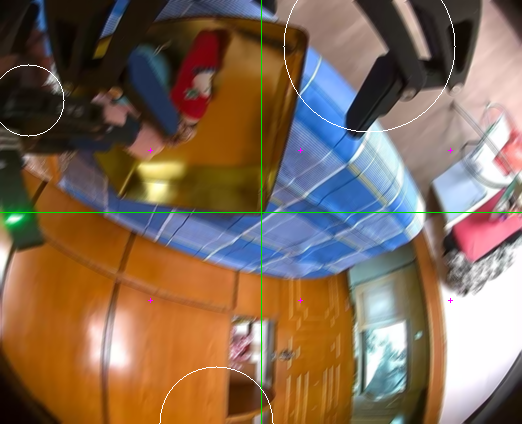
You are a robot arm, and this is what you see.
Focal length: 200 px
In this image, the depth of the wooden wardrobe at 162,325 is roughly forty-four centimetres.
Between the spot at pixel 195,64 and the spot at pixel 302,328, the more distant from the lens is the spot at pixel 302,328.
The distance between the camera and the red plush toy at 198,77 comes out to seventeen centimetres.
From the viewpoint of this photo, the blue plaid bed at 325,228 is forty-five centimetres away.
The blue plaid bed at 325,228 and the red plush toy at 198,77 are forty centimetres apart.
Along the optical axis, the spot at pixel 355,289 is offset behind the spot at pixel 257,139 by two hundred eighty centimetres.
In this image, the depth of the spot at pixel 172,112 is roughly ten centimetres.
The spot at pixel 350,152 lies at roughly twenty-eight centimetres from the camera.
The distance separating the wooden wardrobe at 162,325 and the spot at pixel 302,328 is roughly one hundred seven centimetres.
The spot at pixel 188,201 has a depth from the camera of thirty-three centimetres.
